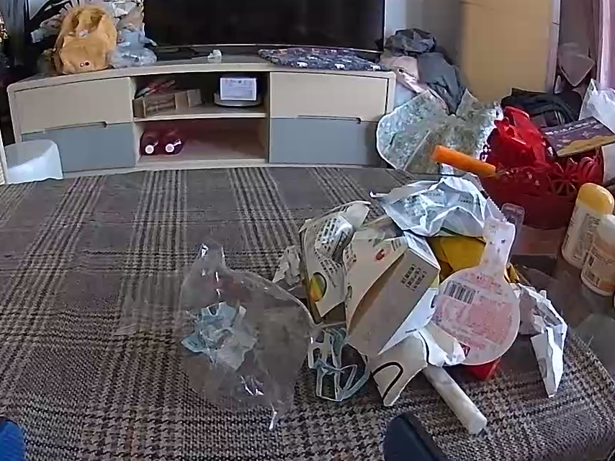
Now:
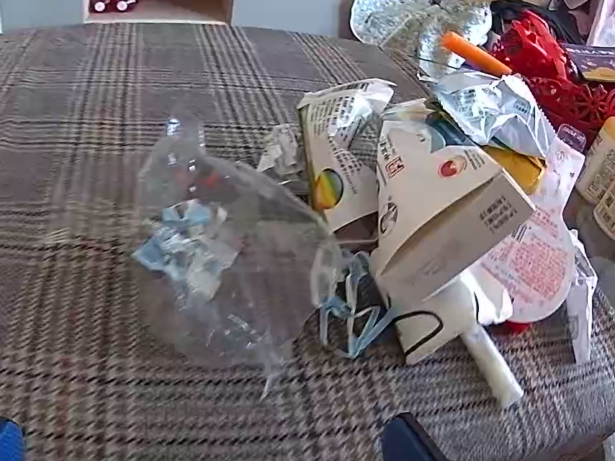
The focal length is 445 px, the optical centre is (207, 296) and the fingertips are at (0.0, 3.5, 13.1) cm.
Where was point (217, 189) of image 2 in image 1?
[237, 293]
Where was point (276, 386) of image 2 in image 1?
[281, 423]
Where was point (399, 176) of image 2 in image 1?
[353, 268]
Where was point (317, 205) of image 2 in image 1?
[311, 300]
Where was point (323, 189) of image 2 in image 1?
[314, 288]
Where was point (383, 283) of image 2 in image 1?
[356, 346]
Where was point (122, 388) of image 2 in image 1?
[171, 426]
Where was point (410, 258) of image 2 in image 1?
[363, 322]
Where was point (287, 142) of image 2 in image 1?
[293, 258]
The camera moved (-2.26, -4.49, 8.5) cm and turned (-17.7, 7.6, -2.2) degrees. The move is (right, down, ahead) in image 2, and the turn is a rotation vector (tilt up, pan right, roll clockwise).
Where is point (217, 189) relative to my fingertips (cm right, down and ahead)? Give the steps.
In image 1: (237, 293)
Lens distortion: small
With the camera's turn undone = (237, 293) rotated by (17.7, -7.6, 2.2) degrees = (180, 151)
Shift in y = 151 - 189 = -38 px
Pixels from centre = 151 - 296 = -145 px
Depth = (focal length * move down - pixels from centre * move ahead) / shift = (445 * (-4.49) - (-145) * 8.5) / (-38) = (-1998.05 - (-1232.5)) / (-38) = -765.55 / (-38) = 20.1 cm
Right of the camera = (x - centre x) * depth / focal length = (217 - 207) * 20.1 / 445 = 0.5 cm
Down from the camera = (y - centre y) * depth / focal length = (189 - 296) * 20.1 / 445 = -4.8 cm
From the fingertips = (right, down, depth) - fingertips = (0.5, -4.8, 20.1) - (0.0, 3.5, 13.1) = (0.5, -8.3, 7.0) cm
Between the fingers? no
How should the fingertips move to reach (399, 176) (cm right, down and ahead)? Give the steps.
In image 1: (353, 268)
Lens distortion: too large to triangulate
Depth by eye ≈ 16.8 cm
Right of the camera ≈ 8.0 cm
Down from the camera ≈ -4.9 cm
From the fingertips = (right, down, depth) - fingertips = (8.0, -4.9, 16.8) - (0.0, 3.5, 13.1) = (8.0, -8.4, 3.7) cm
Between the fingers? no
